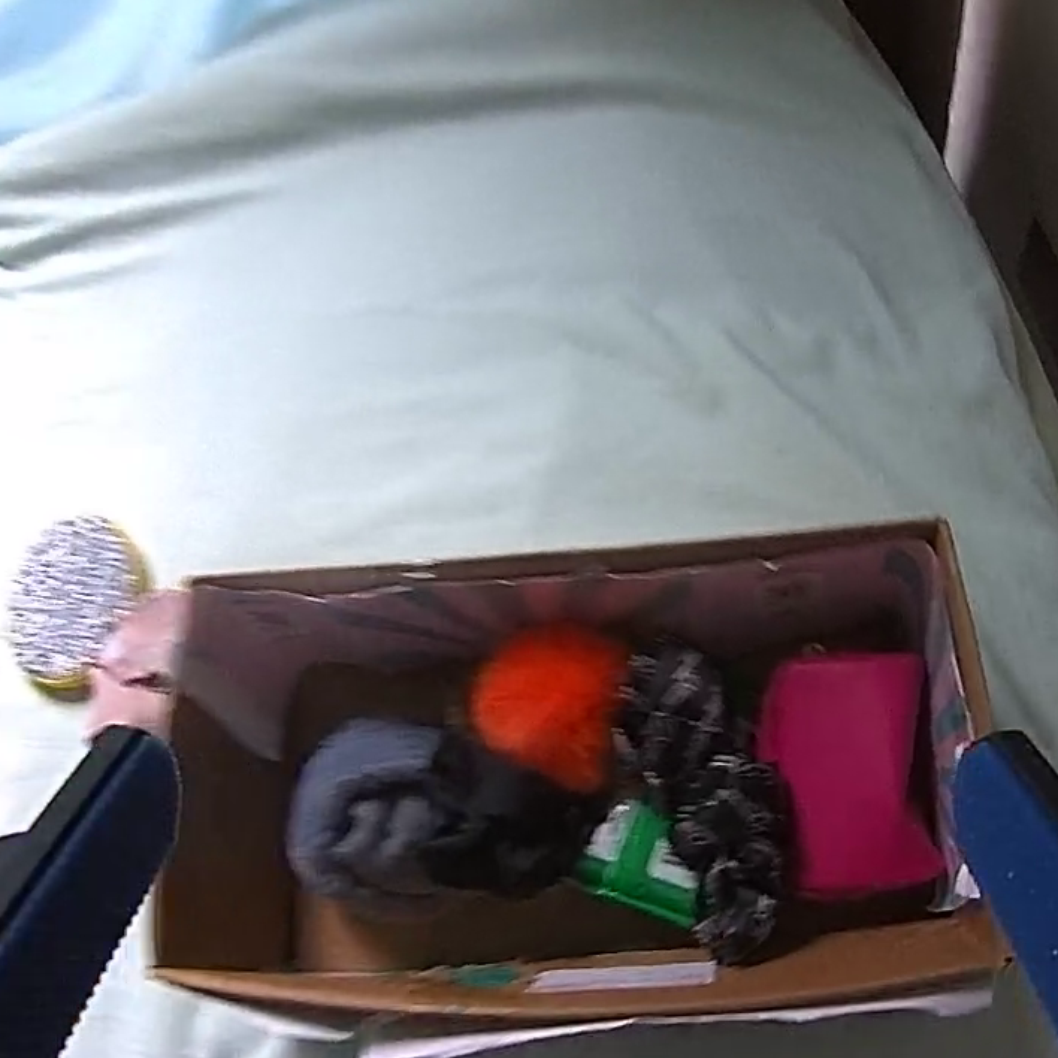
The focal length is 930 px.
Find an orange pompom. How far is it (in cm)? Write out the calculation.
Position in the image: (553, 691)
Opposite edges: (468, 690), (615, 714)
Size in the image = √((615 − 468)² + (714 − 690)²) = 149 px
Actual size ≈ 5.9 cm
Depth = focal length × actual size ÷ size in the image = 930 × 5.9 ÷ 149 = 36.8 cm
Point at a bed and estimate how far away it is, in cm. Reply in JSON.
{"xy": [407, 298], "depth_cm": 55.2}
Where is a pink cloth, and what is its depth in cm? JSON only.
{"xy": [133, 655], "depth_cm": 44.4}
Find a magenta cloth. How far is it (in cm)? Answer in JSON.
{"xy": [848, 767], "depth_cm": 32.3}
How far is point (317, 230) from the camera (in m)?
0.597
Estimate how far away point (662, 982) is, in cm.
28.1
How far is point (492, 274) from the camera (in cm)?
54.7
